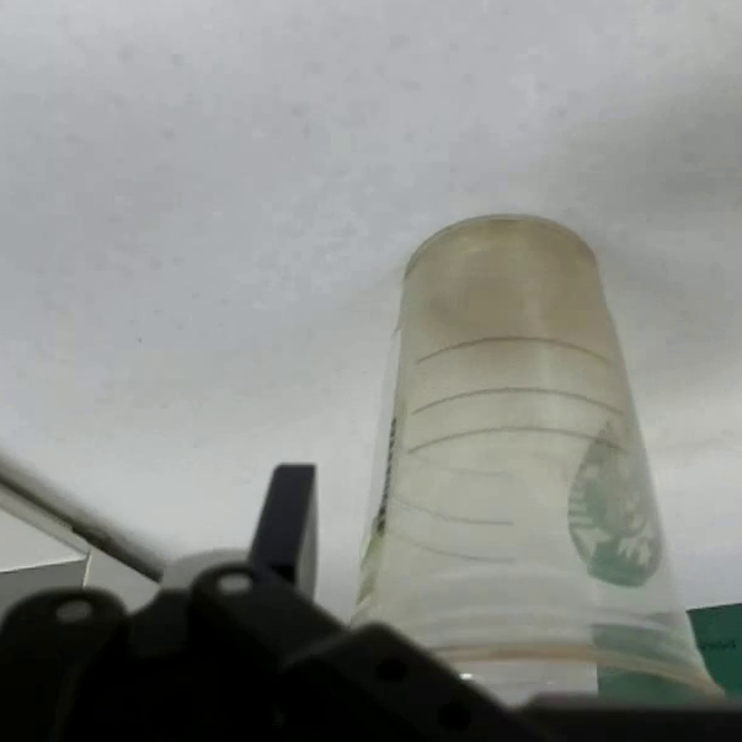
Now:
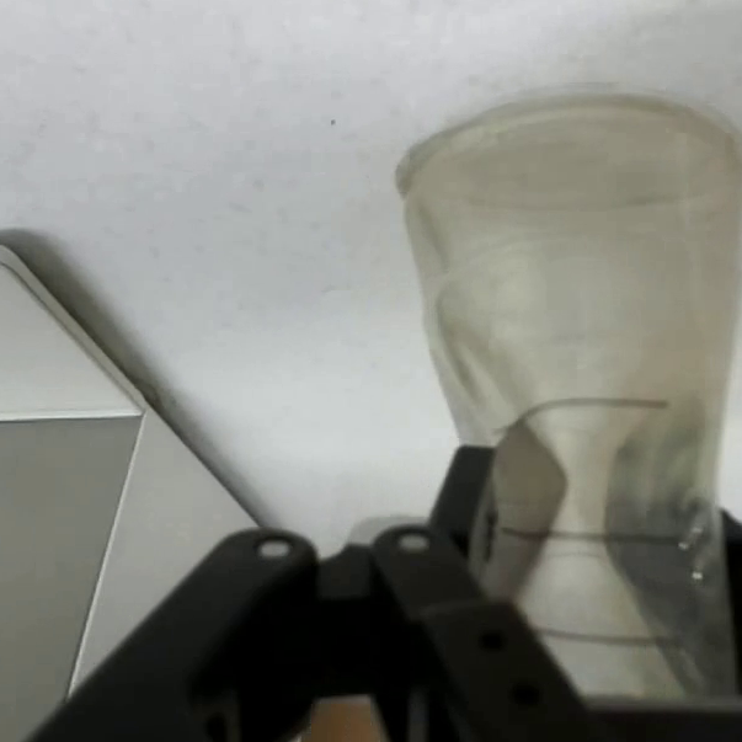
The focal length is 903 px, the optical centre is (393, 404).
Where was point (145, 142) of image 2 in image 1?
[17, 371]
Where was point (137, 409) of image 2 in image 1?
[81, 554]
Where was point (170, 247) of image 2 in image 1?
[67, 434]
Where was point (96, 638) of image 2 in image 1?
out of view
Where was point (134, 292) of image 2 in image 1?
[56, 466]
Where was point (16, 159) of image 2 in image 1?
out of view
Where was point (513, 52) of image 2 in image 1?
[247, 281]
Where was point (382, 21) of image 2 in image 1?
[144, 277]
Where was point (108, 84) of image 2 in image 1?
out of view
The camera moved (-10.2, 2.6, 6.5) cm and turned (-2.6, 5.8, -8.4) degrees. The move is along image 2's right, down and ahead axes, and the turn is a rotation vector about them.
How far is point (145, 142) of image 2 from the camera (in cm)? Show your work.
In image 1: (17, 371)
Lens distortion: small
Corrected for the turn = (17, 371) rotated by (2.6, -5.8, 8.4) degrees = (-84, 263)
Disparity in x = -84 − 145 = -229 px
Pixels from centre = -84 − 393 = -477 px
Depth = (focal length × move right − pixels from centre × move ahead) / disparity = (903 × (-10.2) − (-477) × 6.5) / (-229) = (-9210.6 − (-3100.5)) / (-229) = -6110.1 / (-229) = 26.7 cm
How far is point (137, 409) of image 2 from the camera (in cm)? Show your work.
In image 1: (81, 554)
Lens distortion: small
Corrected for the turn = (81, 554) rotated by (2.6, -5.8, 8.4) degrees = (-40, 462)
Disparity in x = -40 − 137 = -177 px
Pixels from centre = -40 − 393 = -433 px
Depth = (focal length × move right − pixels from centre × move ahead) / disparity = (903 × (-10.2) − (-433) × 6.5) / (-177) = (-9210.6 − (-2814.5)) / (-177) = -6396.1 / (-177) = 36.1 cm
